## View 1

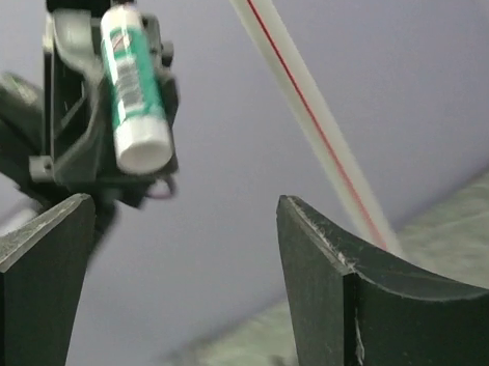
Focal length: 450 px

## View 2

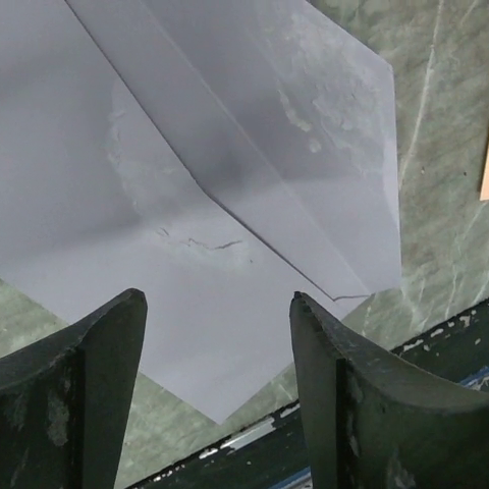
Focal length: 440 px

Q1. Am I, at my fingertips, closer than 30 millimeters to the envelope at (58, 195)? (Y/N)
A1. N

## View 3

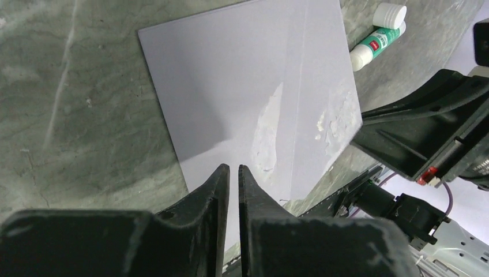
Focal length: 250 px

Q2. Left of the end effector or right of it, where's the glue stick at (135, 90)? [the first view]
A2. left

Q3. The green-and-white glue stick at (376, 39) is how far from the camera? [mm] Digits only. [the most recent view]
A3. 227

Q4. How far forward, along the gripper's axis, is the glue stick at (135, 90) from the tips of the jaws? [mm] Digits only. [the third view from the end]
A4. 49

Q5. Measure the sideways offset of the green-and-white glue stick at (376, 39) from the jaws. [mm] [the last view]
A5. right: 126

